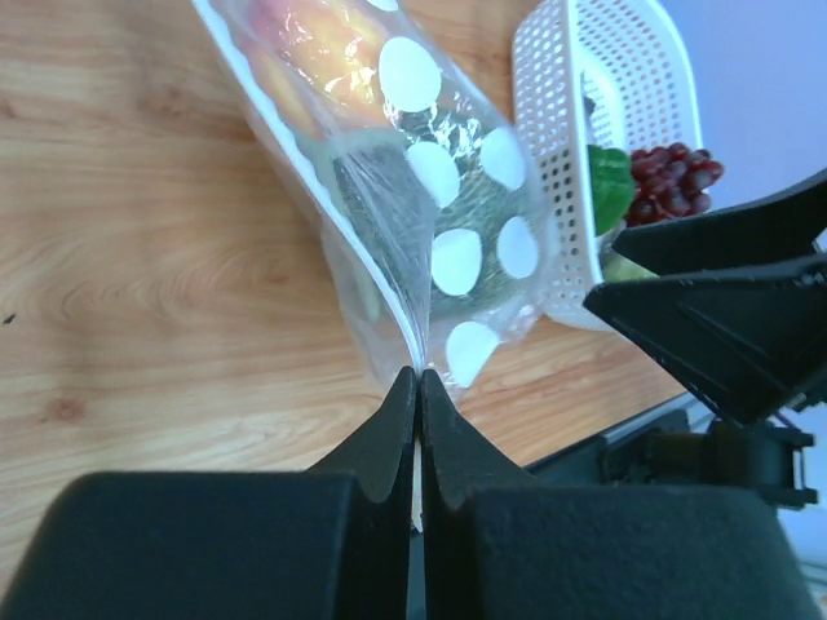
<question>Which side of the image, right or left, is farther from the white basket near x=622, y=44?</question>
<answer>left</answer>
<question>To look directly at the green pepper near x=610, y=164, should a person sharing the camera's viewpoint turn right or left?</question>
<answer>right</answer>
